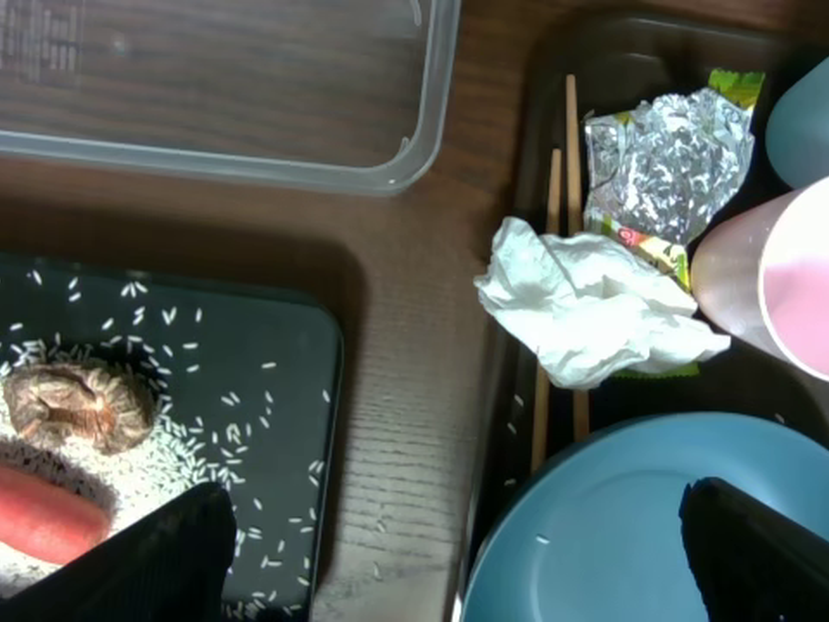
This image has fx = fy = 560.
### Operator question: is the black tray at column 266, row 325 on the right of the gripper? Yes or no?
No.

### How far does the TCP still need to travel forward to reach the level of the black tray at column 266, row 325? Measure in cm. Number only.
17

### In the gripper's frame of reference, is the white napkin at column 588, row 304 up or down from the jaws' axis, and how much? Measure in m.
down by 0.03

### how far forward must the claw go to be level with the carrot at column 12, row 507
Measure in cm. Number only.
11

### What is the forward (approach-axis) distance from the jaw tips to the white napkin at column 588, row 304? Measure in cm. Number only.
15

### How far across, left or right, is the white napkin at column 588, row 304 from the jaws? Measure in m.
right by 0.06

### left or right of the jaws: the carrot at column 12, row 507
left

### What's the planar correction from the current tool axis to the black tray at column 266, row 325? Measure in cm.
left by 10; down by 6

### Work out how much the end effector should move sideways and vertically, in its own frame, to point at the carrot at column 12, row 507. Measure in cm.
left by 20; down by 12

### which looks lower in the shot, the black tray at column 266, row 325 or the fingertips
The fingertips.

